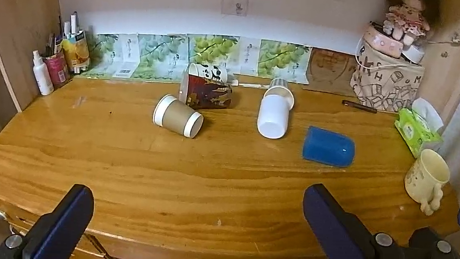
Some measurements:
1. What is the true 3D distance from the red patterned cup at pixel (206, 92) to the pen at pixel (359, 106)? Answer in a sentence.
The red patterned cup at pixel (206, 92) and the pen at pixel (359, 106) sit about 43.5 centimetres from each other.
2. The white cup at pixel (273, 114) — how wide is it in reality? Answer in a sentence.
The width across the white cup at pixel (273, 114) works out to 6.4 centimetres.
3. Need depth of the pen at pixel (359, 106) from the camera. Answer in a sentence.
The estimated depth of the pen at pixel (359, 106) from the camera is 59.6 centimetres.
4. How far from the camera would you say the red patterned cup at pixel (206, 92) is? Answer in a sentence.
The depth of the red patterned cup at pixel (206, 92) is 54.9 centimetres.
5. Now find how far the wooden desk at pixel (153, 176) is from the white cup at pixel (273, 114). Answer in a sentence.
The distance separating the white cup at pixel (273, 114) and the wooden desk at pixel (153, 176) is roughly 26.8 centimetres.
